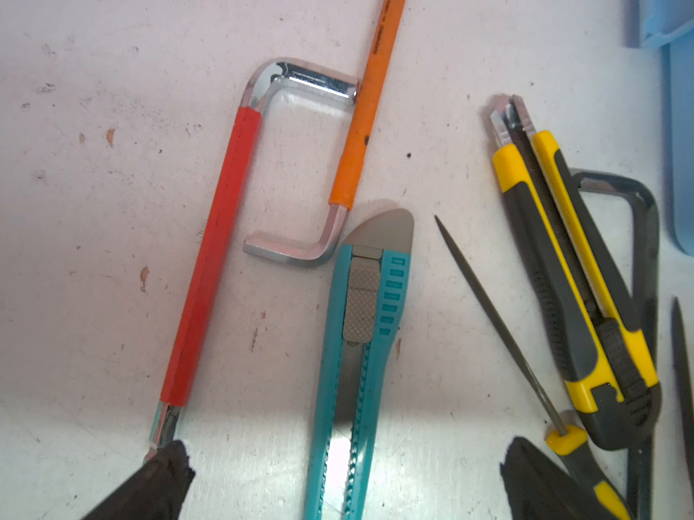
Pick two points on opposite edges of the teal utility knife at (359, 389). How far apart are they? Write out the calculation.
True span ≈ 2.8 cm
Endpoints: (319, 384), (381, 393)
Span in the image = √((381 - 319)² + (393 - 384)²) = 63 px
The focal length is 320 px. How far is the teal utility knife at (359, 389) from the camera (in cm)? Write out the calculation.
Depth = focal length × true span / span in the image = 320 × 2.8 / 63 = 14.2 cm
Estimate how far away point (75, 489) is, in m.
0.139
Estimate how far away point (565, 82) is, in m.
0.170
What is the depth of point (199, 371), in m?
0.146
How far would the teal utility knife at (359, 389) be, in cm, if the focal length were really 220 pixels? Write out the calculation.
Depth = focal length × true span / span in the image = 220 × 2.8 / 63 = 9.8 cm
